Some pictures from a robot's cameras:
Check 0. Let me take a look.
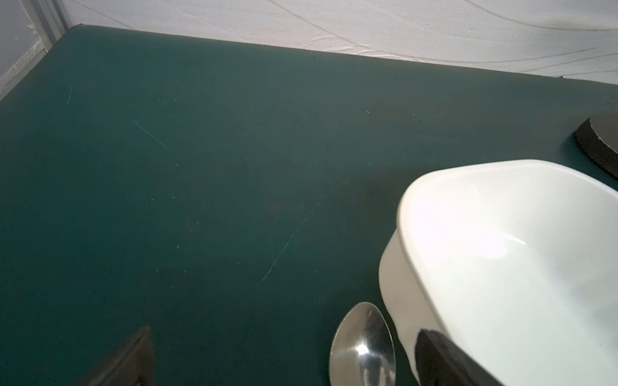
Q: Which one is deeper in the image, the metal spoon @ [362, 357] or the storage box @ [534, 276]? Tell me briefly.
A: The storage box is more distant.
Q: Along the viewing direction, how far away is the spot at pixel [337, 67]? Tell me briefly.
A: I'd estimate 36.3 cm.
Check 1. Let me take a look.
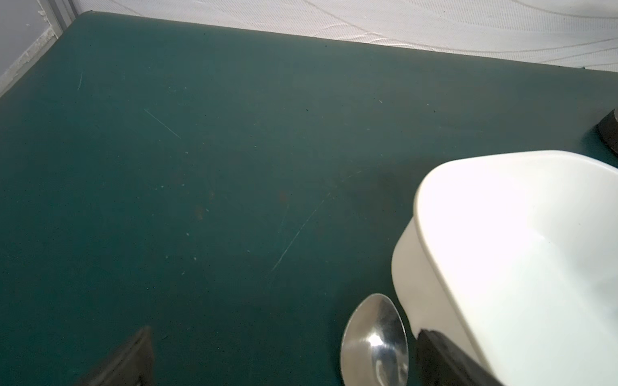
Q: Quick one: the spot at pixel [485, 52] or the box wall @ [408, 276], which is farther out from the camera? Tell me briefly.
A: Probably the spot at pixel [485, 52].
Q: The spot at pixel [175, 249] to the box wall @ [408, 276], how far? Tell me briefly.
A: About 14.1 cm.
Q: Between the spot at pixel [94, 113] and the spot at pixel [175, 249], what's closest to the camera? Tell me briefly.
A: That would be the spot at pixel [175, 249].
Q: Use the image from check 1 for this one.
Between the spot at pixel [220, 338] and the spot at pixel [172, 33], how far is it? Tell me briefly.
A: That's roughly 34.1 cm.
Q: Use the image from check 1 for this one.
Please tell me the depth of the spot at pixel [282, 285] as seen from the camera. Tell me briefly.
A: 16.6 cm from the camera.
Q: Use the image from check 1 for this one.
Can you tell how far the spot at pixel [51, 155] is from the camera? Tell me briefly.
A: 19.4 cm, roughly.
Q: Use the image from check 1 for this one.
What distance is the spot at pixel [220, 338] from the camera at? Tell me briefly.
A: The camera is 14.3 cm from the spot at pixel [220, 338].
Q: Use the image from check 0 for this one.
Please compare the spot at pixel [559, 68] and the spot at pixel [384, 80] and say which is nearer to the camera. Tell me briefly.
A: The spot at pixel [384, 80] is in front.
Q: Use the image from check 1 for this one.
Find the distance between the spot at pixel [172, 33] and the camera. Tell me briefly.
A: Close to 32.7 cm.
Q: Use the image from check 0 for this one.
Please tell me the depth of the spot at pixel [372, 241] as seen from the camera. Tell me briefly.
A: It's about 20.6 cm away.
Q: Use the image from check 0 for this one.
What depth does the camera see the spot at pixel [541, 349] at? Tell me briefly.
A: 17.9 cm from the camera.
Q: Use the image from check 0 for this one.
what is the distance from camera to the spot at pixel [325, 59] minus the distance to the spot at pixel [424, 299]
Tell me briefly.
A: 24.5 cm behind.
